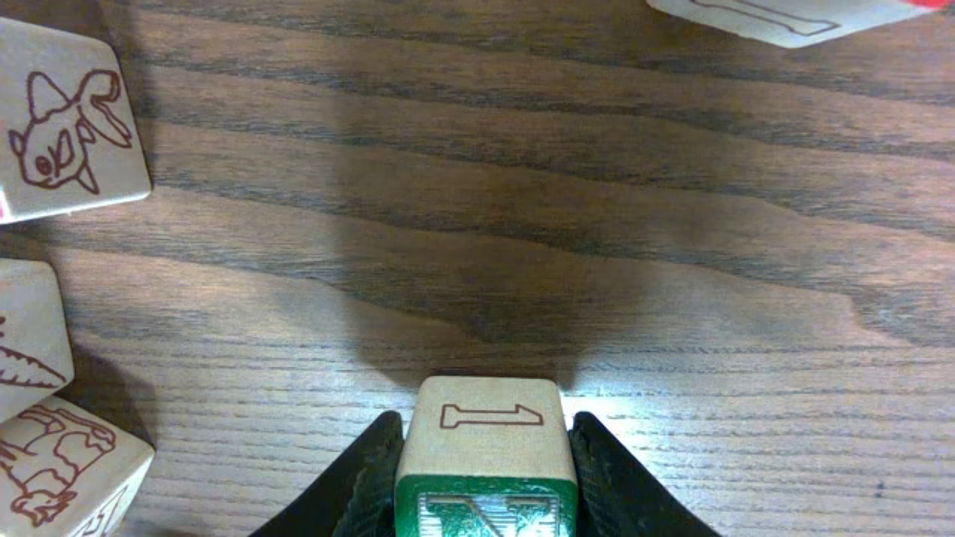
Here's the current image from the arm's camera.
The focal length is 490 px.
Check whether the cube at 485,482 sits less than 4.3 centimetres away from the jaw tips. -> yes
